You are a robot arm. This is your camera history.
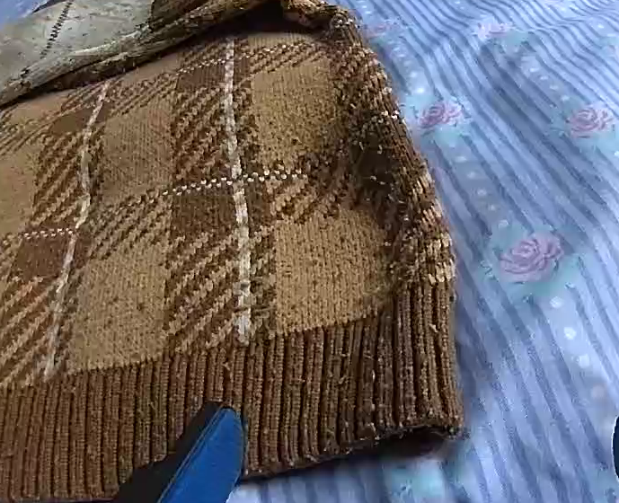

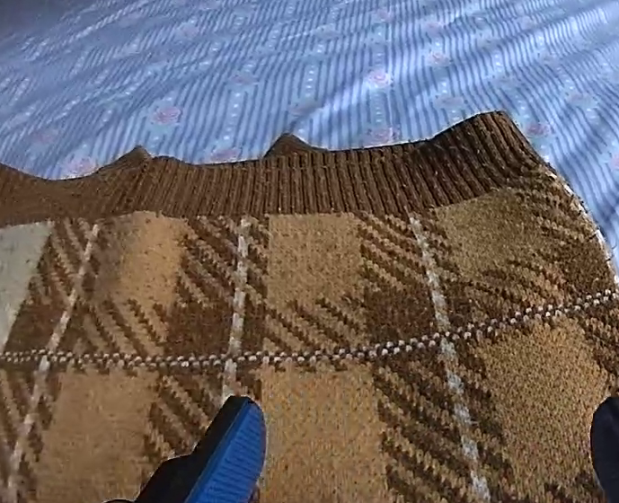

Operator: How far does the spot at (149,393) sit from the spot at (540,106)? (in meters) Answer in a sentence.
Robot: The distance of the spot at (540,106) from the spot at (149,393) is about 0.32 m.
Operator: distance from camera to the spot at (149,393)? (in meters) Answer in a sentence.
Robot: The spot at (149,393) lies at roughly 0.20 m from the camera.
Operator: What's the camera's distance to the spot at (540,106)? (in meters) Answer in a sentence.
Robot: The estimated depth of the spot at (540,106) from the camera is 0.36 m.
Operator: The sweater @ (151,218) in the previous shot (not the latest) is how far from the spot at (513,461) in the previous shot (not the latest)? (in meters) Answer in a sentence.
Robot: In the real scene, the spot at (513,461) in the previous shot (not the latest) and the sweater @ (151,218) in the previous shot (not the latest) are separated by 0.17 m, point to point.
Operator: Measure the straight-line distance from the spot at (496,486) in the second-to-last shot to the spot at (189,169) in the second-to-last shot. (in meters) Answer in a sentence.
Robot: A string stretched from the spot at (496,486) in the second-to-last shot to the spot at (189,169) in the second-to-last shot would measure 0.18 m.
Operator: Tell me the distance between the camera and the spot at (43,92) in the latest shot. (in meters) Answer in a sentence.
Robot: The spot at (43,92) in the latest shot has a depth from the camera of 0.47 m.
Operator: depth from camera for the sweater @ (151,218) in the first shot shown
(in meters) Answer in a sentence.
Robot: In camera coordinates, the sweater @ (151,218) in the first shot shown has a depth of 0.23 m.
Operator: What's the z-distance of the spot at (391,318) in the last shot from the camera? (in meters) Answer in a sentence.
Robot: The spot at (391,318) in the last shot has a depth from the camera of 0.21 m.
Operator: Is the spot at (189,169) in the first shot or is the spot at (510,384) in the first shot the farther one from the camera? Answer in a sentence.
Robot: Of the spot at (189,169) in the first shot and the spot at (510,384) in the first shot, the more distant from the viewpoint is the spot at (189,169) in the first shot.
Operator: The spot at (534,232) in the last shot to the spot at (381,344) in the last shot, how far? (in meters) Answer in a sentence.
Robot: The actual distance between the spot at (534,232) in the last shot and the spot at (381,344) in the last shot is close to 0.09 m.
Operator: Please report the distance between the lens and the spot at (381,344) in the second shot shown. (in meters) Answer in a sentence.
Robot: From the lens, the spot at (381,344) in the second shot shown is about 0.20 m away.
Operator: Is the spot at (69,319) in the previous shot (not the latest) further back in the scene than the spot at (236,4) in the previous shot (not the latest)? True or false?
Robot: False.
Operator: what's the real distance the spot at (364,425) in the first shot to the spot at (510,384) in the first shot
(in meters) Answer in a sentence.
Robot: The vector from the spot at (364,425) in the first shot to the spot at (510,384) in the first shot has a length of 0.04 m.
